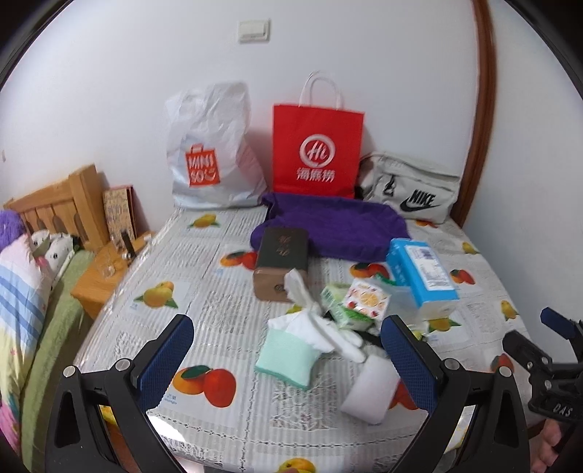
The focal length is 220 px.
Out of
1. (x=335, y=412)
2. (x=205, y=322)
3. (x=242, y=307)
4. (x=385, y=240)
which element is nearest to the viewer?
(x=335, y=412)

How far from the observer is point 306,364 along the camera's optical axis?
0.778 ft

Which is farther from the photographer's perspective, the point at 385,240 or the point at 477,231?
the point at 477,231

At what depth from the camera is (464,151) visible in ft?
1.902

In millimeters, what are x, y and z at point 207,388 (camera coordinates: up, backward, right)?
(-168, -226, -99)

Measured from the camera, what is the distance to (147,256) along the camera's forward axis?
0.410 m

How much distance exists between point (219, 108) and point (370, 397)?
569mm

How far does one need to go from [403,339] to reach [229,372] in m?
0.237

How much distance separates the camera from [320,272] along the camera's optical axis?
0.407 meters

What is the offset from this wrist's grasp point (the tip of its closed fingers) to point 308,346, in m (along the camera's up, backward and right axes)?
(-0.073, -0.110, 0.024)

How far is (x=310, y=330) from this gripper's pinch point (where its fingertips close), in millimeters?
132

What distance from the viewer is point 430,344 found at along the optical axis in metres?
0.278

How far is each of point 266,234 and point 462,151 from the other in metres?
0.798

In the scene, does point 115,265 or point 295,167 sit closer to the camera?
point 295,167

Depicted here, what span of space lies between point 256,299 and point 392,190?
1.549 feet

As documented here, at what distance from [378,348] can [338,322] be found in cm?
7.7

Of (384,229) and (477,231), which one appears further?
(477,231)

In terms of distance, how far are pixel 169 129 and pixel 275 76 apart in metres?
0.329

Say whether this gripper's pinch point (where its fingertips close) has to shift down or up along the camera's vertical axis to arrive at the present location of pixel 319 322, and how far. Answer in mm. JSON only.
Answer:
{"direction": "down", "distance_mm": 56}

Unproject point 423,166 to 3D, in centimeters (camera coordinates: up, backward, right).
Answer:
(25.3, -53.3, 39.4)

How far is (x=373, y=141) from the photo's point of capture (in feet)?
1.986

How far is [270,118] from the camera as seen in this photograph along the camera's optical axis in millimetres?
572

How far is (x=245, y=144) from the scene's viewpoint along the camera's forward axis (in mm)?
482

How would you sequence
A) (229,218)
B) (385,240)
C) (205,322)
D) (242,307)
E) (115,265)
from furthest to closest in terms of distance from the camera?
1. (115,265)
2. (229,218)
3. (385,240)
4. (242,307)
5. (205,322)

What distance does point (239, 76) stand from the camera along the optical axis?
19.18 inches

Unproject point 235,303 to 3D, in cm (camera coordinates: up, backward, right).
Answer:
(-8.0, -33.8, -8.2)

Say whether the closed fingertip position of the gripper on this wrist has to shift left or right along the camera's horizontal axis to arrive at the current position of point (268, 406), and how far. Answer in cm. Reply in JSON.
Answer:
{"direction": "left", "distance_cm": 2.3}
